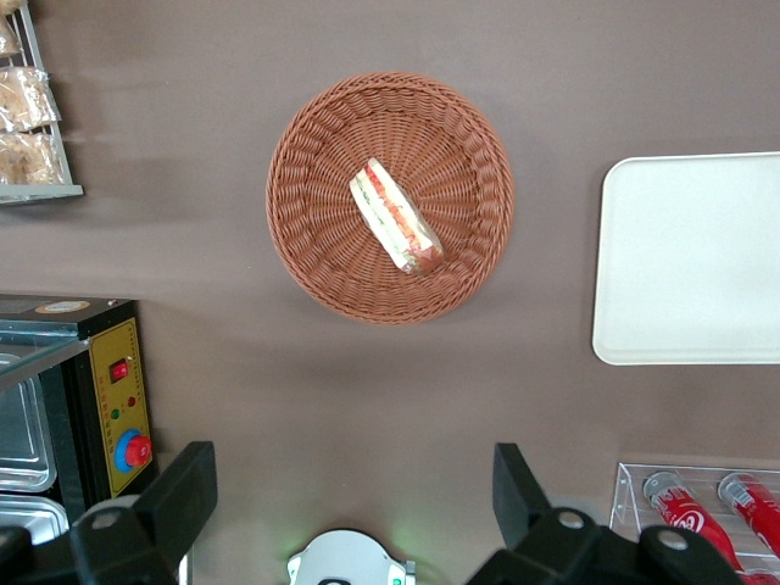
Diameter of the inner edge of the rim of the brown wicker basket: 10.8 inches
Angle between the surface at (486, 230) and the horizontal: 62°
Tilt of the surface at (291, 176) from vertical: 31°
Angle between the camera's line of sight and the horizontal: 75°
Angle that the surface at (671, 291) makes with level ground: 0°
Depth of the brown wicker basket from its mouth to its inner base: 1.7 inches
